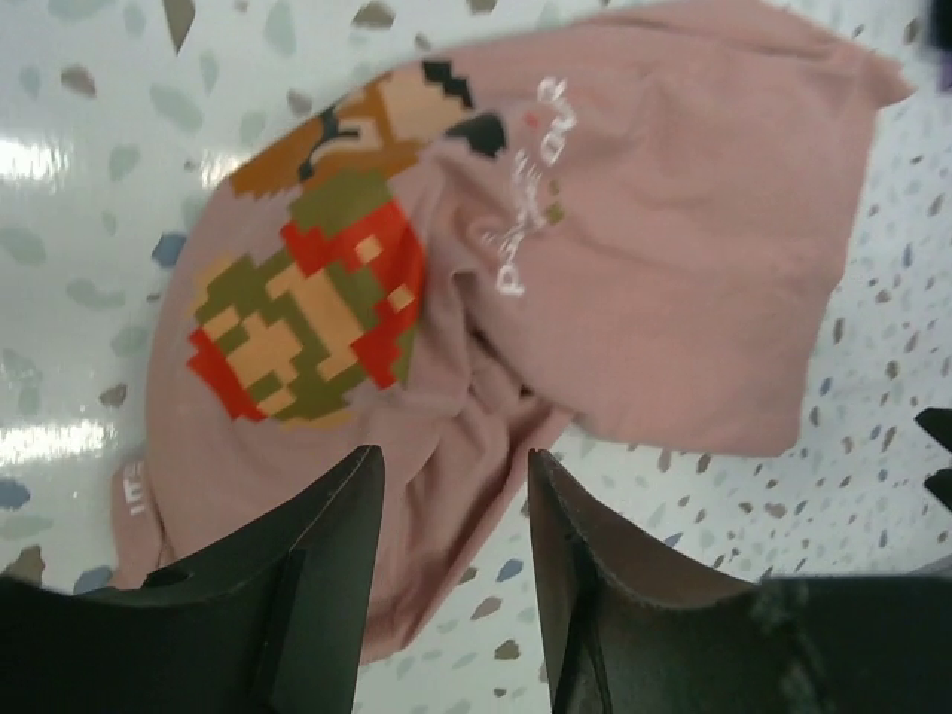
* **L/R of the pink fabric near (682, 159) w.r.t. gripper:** right
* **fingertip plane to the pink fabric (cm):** 23.9
